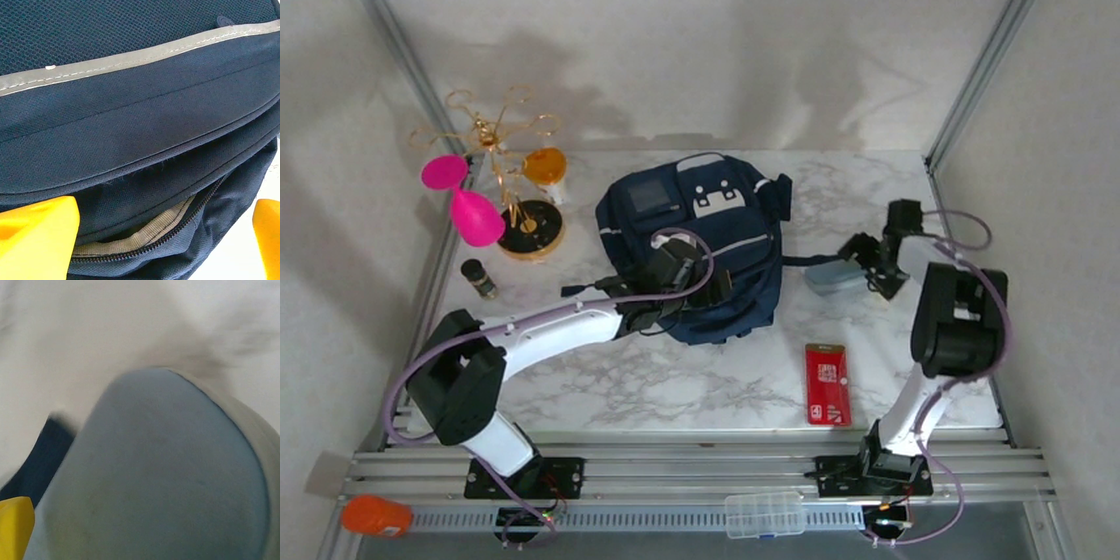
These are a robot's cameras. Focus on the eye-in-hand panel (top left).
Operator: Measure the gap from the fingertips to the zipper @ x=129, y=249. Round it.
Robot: 3 cm
